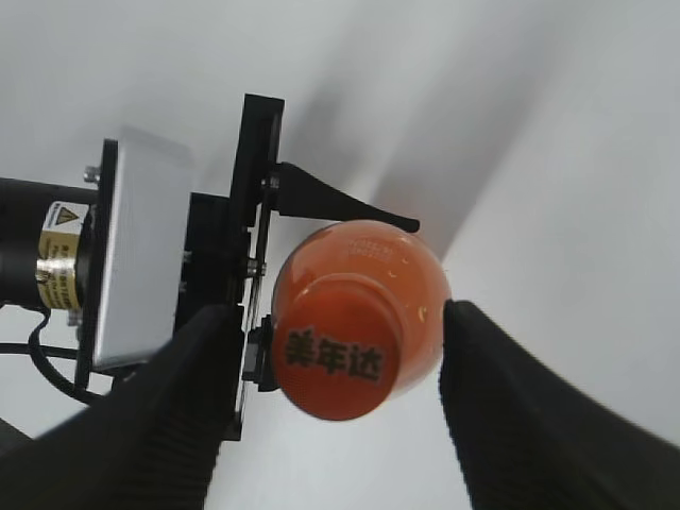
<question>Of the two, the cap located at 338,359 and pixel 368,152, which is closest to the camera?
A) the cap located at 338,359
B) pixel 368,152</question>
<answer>A</answer>
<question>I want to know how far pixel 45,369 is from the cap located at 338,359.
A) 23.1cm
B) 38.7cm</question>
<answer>A</answer>
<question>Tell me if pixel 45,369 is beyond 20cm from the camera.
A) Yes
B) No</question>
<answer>A</answer>
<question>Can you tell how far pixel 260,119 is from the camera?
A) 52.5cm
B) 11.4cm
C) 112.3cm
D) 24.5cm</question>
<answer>D</answer>
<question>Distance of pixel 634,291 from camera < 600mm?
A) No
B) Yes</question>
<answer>B</answer>
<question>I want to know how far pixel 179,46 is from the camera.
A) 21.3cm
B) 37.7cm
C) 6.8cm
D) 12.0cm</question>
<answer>B</answer>
